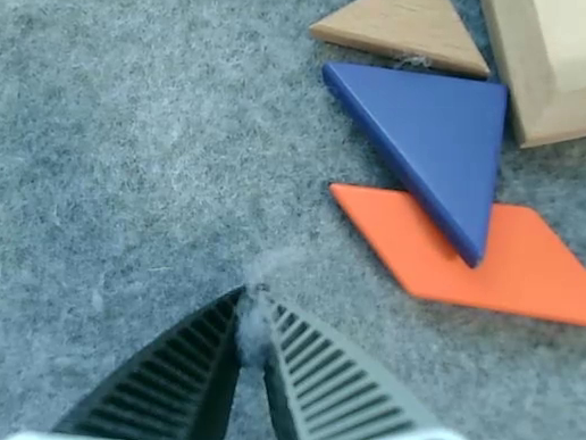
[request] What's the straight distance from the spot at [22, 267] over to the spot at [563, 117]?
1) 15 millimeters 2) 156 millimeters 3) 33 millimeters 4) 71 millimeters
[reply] 2) 156 millimeters
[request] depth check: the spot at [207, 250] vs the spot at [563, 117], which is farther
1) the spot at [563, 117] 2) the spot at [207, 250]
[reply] 2) the spot at [207, 250]
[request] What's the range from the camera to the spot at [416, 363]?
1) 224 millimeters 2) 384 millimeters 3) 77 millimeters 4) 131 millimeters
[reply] 4) 131 millimeters
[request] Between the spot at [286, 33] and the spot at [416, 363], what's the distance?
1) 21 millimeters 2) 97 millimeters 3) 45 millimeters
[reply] 2) 97 millimeters
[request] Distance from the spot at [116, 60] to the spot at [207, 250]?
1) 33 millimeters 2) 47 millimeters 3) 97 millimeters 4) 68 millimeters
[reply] 4) 68 millimeters
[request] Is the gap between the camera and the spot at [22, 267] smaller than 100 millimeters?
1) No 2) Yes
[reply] 1) No
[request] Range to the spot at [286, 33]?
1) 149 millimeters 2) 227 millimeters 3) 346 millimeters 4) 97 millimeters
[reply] 1) 149 millimeters
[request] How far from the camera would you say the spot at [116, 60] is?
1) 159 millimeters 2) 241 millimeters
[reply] 1) 159 millimeters
